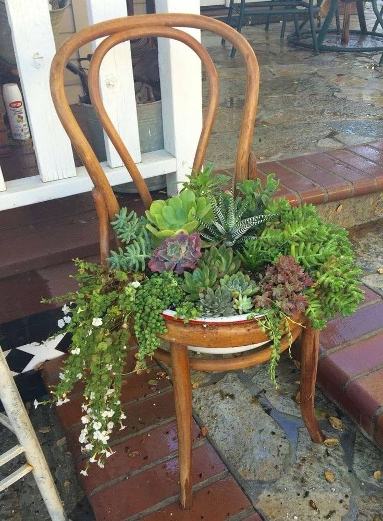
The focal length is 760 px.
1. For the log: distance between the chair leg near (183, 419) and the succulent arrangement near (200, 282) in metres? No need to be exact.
0.3 m
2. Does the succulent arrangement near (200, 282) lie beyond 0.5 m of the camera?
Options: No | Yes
Yes
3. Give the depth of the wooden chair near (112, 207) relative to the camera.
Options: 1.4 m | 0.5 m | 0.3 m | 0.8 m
1.4 m
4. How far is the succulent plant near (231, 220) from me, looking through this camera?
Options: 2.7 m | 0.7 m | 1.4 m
1.4 m
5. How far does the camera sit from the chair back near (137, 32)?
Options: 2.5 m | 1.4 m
1.4 m
